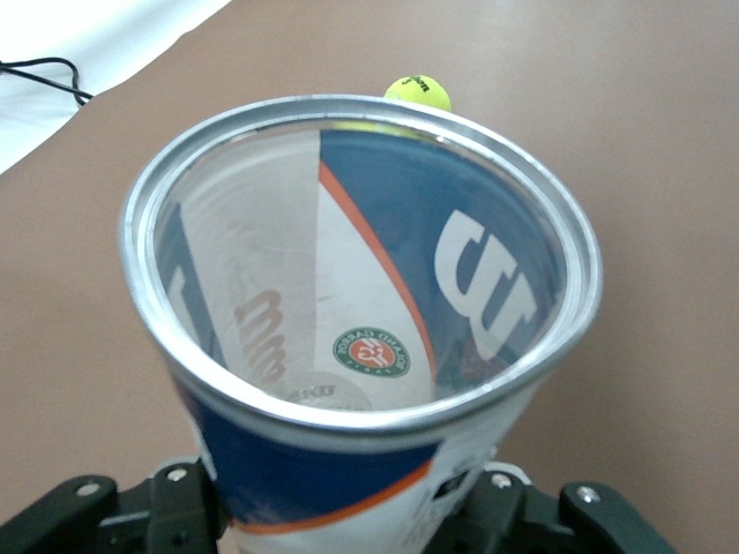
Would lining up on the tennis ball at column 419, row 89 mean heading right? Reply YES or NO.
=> YES.
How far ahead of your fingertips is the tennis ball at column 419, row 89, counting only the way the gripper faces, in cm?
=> 24.7
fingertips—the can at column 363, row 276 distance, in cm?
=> 6.5
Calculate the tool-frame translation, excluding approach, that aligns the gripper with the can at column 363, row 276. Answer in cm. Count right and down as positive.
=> 0.7, -6.4
